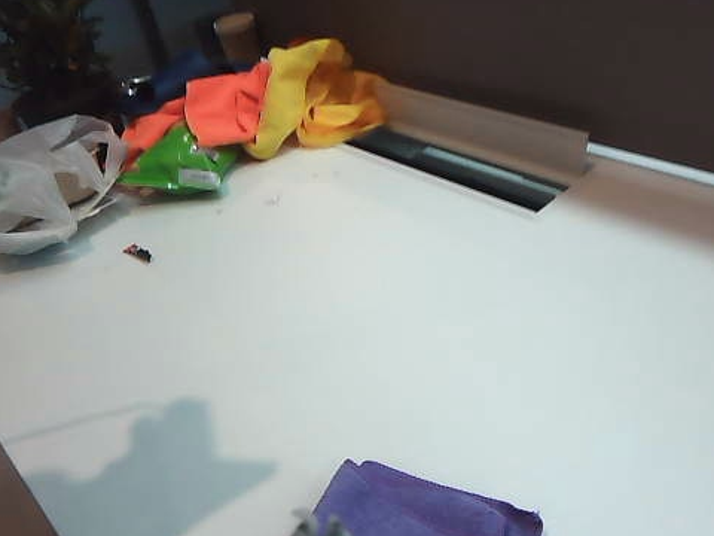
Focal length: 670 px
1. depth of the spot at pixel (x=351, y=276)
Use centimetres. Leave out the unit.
74
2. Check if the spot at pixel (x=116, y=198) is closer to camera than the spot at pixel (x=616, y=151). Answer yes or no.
No
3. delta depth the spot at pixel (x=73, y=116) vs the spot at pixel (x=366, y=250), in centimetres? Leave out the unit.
15
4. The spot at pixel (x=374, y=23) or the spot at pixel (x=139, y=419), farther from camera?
spot at pixel (x=374, y=23)
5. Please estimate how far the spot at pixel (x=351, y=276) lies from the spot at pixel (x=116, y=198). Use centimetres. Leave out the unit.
42
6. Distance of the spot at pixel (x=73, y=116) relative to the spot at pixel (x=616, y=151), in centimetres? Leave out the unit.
71
